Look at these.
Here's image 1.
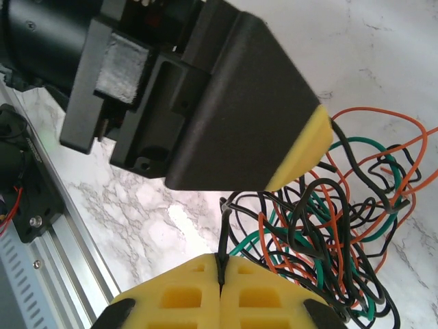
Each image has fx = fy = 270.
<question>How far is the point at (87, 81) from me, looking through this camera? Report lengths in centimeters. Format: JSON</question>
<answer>{"estimate_cm": 7.7}</answer>
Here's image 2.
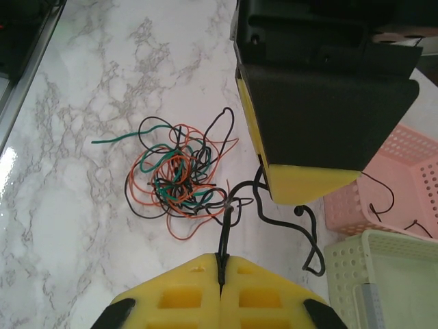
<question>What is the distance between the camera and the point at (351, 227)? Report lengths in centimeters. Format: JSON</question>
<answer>{"estimate_cm": 38.9}</answer>
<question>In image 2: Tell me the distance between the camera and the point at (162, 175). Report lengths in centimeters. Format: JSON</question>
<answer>{"estimate_cm": 32.5}</answer>
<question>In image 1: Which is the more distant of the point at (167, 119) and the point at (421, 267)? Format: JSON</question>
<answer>{"estimate": "point at (421, 267)"}</answer>
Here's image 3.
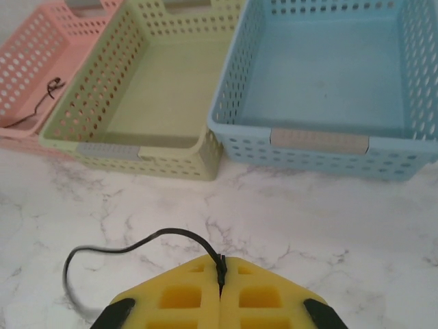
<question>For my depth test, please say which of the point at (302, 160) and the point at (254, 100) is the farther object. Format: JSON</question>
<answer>{"estimate": "point at (254, 100)"}</answer>
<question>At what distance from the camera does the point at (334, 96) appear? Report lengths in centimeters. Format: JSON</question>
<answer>{"estimate_cm": 34.3}</answer>
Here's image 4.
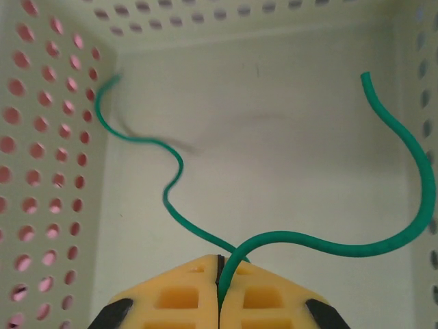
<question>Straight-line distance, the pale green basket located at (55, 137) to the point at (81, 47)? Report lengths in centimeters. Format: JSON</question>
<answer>{"estimate_cm": 6.3}</answer>
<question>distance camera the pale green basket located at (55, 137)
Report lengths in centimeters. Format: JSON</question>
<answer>{"estimate_cm": 15.7}</answer>
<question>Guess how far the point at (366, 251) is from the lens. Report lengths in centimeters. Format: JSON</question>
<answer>{"estimate_cm": 6.4}</answer>
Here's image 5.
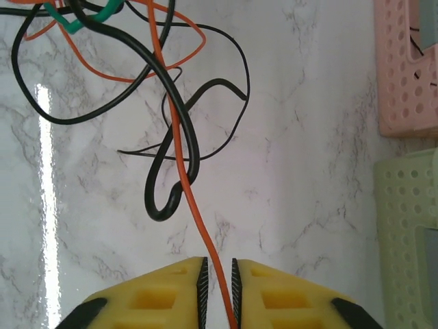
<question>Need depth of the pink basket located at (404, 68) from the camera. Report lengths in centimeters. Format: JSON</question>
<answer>{"estimate_cm": 24.4}</answer>
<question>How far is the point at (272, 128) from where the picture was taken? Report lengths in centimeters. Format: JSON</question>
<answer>{"estimate_cm": 26.6}</answer>
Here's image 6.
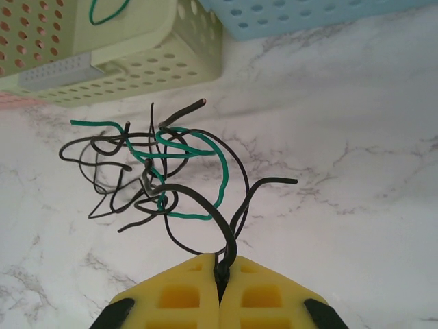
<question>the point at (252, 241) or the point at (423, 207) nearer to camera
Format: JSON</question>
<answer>{"estimate": "point at (423, 207)"}</answer>
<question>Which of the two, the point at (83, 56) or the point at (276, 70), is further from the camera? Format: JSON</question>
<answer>{"estimate": "point at (276, 70)"}</answer>
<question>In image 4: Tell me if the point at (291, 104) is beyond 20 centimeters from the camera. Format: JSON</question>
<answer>{"estimate": false}</answer>
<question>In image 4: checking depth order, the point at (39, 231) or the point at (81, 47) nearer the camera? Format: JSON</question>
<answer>{"estimate": "point at (39, 231)"}</answer>
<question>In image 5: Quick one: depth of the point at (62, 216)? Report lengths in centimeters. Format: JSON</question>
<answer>{"estimate_cm": 23.1}</answer>
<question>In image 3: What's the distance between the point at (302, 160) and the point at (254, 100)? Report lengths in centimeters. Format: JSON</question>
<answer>{"estimate_cm": 12.7}</answer>
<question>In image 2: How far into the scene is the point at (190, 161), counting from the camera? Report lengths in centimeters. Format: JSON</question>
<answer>{"estimate_cm": 32.3}</answer>
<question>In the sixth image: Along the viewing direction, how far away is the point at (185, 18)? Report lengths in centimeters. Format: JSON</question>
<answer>{"estimate_cm": 16.1}</answer>
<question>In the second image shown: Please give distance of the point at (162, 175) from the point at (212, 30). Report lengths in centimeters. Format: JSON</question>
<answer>{"estimate_cm": 31.9}</answer>
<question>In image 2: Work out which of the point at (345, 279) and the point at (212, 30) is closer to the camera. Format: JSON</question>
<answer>{"estimate": "point at (345, 279)"}</answer>
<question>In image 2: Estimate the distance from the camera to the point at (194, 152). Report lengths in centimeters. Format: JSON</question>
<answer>{"estimate_cm": 36.8}</answer>
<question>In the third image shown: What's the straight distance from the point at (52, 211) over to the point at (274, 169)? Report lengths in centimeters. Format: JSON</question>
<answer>{"estimate_cm": 29.8}</answer>
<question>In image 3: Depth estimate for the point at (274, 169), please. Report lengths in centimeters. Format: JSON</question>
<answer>{"estimate_cm": 31.7}</answer>
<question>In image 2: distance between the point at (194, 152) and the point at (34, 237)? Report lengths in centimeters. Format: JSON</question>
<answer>{"estimate_cm": 20.1}</answer>
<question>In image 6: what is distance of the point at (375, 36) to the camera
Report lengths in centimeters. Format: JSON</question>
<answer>{"estimate_cm": 18.3}</answer>
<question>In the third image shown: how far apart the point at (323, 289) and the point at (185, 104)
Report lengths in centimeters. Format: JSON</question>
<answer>{"estimate_cm": 29.4}</answer>
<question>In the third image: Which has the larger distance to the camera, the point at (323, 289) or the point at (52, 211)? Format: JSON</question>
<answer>{"estimate": "point at (52, 211)"}</answer>
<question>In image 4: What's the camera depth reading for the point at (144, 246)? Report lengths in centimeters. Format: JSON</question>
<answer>{"estimate_cm": 17.7}</answer>
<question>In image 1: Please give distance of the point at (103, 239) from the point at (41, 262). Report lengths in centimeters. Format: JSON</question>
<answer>{"estimate_cm": 9.4}</answer>
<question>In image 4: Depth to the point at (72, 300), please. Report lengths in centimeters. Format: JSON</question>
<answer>{"estimate_cm": 16.9}</answer>
